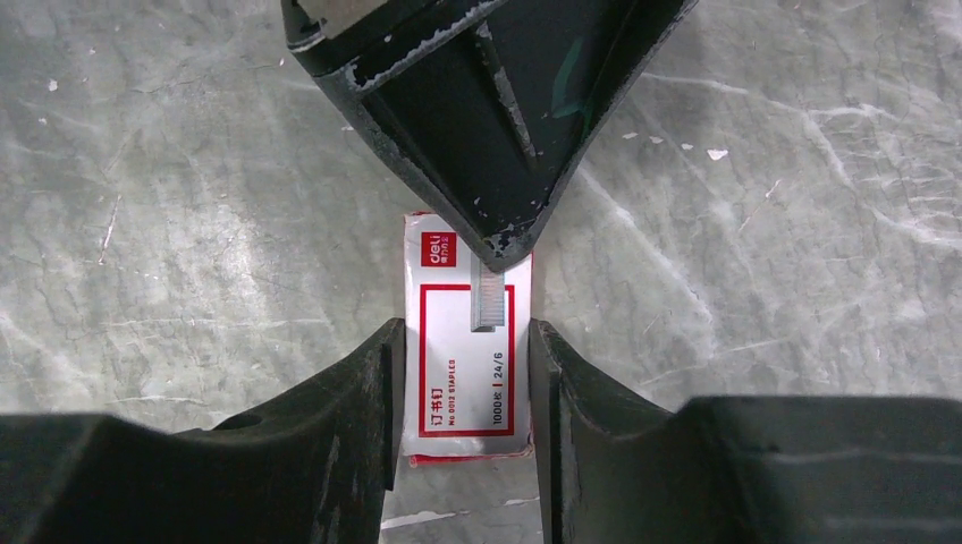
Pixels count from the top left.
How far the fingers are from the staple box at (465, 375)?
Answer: roughly 15 mm
